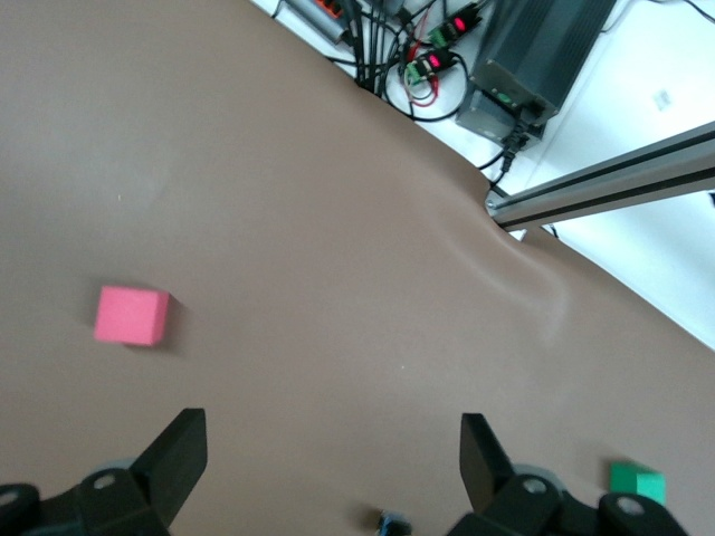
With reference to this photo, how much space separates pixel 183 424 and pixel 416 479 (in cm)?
54.7

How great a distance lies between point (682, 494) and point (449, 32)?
81.7 cm

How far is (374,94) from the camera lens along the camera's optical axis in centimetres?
61.1

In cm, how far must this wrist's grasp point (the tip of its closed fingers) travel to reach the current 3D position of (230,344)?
42.5

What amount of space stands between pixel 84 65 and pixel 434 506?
743mm

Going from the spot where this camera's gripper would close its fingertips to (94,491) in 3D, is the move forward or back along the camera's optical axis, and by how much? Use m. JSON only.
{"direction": "back", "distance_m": 0.064}

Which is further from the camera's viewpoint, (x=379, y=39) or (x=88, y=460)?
(x=379, y=39)

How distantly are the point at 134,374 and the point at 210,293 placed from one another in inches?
5.29

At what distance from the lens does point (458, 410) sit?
622 millimetres

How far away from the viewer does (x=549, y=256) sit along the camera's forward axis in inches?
25.91

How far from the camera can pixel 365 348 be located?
59.6cm

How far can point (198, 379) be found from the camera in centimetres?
54.8

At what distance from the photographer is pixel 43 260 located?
0.51 metres

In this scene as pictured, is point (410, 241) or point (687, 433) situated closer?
point (410, 241)

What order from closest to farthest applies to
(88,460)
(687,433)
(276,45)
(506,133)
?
(88,460) < (276,45) < (506,133) < (687,433)

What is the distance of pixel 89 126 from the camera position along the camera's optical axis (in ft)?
1.74

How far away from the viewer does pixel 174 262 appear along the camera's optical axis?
21.51 inches

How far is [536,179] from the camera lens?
67.0 cm

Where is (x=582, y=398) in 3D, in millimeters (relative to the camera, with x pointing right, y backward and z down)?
(344, -667, 195)

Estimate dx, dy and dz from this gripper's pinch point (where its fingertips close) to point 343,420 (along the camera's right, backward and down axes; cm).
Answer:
(-1.3, -42.2, 13.8)

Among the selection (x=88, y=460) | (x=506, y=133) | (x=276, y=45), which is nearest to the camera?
(x=88, y=460)

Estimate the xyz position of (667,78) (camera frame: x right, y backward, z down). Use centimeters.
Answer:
(52.4, -73.3, -33.2)

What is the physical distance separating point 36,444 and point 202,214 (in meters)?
0.33

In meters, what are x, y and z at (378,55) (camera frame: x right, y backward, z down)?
(0.024, -0.611, -0.309)

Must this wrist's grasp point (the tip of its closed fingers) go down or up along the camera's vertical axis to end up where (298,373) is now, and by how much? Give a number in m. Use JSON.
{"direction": "down", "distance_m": 0.072}

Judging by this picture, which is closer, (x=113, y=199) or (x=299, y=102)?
(x=113, y=199)

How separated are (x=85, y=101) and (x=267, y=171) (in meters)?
0.23
